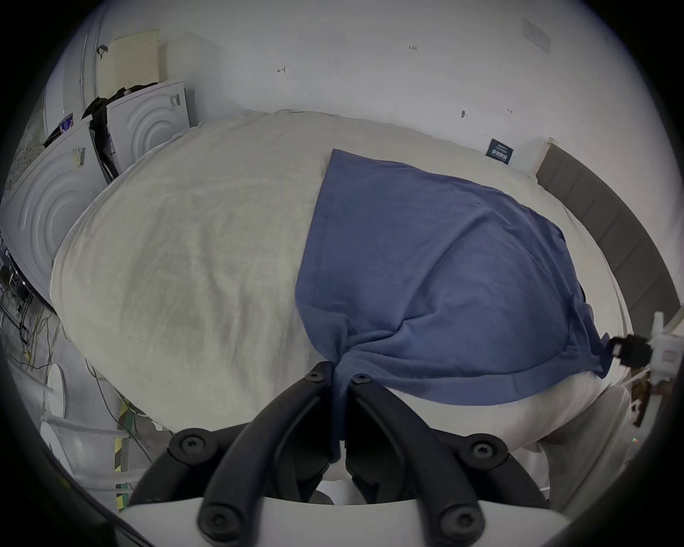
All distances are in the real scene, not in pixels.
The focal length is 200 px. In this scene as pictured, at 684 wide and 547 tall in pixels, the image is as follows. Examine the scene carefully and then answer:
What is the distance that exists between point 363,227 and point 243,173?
0.876 ft

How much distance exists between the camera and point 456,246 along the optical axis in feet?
0.84

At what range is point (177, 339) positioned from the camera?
0.15m

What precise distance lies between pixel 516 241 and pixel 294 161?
0.47m

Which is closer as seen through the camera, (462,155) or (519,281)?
(519,281)

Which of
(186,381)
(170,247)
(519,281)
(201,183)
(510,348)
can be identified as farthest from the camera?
(201,183)

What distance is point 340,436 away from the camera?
0.08 m

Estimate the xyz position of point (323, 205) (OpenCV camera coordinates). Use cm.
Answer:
(-2.7, -9.9, 27.9)

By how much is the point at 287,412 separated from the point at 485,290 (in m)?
0.26

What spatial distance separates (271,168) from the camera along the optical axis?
34.3 cm

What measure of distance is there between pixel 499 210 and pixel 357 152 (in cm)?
35.2

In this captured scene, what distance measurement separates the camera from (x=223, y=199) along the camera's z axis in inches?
10.89

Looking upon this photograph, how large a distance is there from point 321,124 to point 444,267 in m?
0.70

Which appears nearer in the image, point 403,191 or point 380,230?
point 380,230

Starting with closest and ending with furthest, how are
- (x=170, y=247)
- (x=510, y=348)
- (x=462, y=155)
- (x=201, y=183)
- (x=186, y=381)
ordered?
(x=186, y=381), (x=510, y=348), (x=170, y=247), (x=201, y=183), (x=462, y=155)

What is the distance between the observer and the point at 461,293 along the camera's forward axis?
0.21m

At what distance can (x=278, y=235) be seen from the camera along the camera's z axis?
0.24 m

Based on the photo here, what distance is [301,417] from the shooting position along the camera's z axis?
6.0cm

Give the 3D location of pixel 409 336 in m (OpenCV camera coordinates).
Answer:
(0.061, 0.056, 0.171)

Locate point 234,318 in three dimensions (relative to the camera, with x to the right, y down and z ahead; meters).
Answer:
(-0.102, 0.042, 0.173)

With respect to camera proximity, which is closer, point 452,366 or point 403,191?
point 452,366

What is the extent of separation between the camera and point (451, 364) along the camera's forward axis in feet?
0.53

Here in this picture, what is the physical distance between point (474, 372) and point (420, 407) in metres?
0.07
